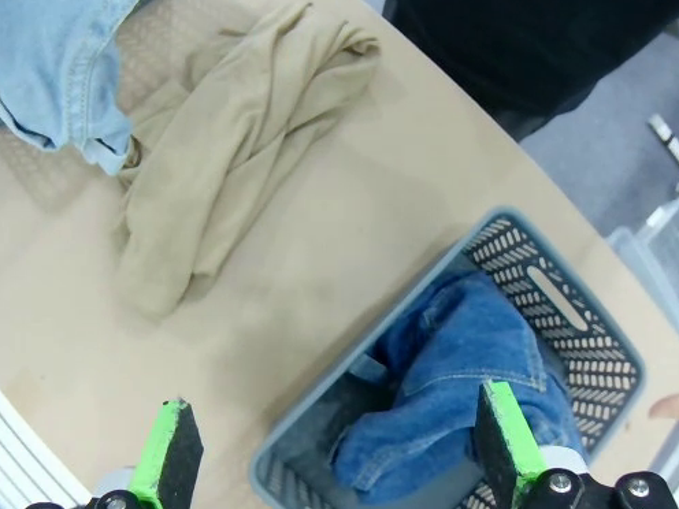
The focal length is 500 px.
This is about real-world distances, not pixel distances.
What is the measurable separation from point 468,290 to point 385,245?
0.366ft

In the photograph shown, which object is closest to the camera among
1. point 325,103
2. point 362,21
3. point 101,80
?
point 101,80

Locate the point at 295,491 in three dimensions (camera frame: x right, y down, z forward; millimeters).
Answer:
(-40, 203, 393)

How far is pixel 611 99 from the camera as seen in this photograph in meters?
1.66

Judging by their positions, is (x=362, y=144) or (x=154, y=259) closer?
(x=154, y=259)

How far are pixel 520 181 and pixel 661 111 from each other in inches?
66.94

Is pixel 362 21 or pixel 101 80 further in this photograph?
pixel 362 21

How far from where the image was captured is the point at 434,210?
515 millimetres

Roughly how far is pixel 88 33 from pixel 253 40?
0.31m

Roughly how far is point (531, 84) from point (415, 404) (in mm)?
459

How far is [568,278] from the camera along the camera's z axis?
39.5 cm

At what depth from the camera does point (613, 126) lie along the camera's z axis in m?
1.64

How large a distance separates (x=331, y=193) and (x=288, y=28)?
0.607 feet

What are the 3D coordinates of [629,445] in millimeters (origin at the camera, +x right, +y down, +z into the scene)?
(354, 231, 505)

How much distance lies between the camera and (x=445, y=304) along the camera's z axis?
0.43 meters

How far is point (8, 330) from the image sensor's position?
43.3cm

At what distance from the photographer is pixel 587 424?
404 millimetres

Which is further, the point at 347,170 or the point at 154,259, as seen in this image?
the point at 347,170

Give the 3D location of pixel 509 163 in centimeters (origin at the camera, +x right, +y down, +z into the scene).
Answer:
(19.3, -10.5, 53.8)

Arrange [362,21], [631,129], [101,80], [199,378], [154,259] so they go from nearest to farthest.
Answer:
[101,80] < [154,259] < [199,378] < [362,21] < [631,129]

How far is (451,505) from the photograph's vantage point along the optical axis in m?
0.46

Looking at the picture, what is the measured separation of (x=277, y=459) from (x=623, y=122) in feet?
5.95

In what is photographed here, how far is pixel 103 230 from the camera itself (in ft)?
1.52
